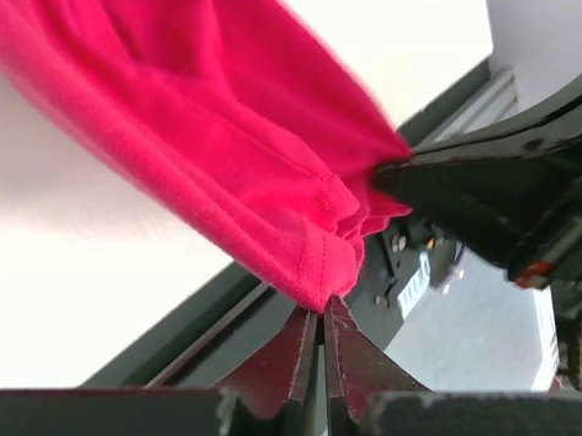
From the camera's point of view, is pixel 567,52 more than 130 cm away? (yes/no)
No.
Can you tell how far pixel 95,184 is from the camera?
Roughly 25.1 cm.
Along the viewing direction, how far away is pixel 550,419?
Roughly 3.0 cm.
Need the farther of pixel 141,33 and pixel 396,253 from the camera.
Pixel 396,253.
How far does the camera sit from pixel 487,141?
Roughly 22.5 cm.
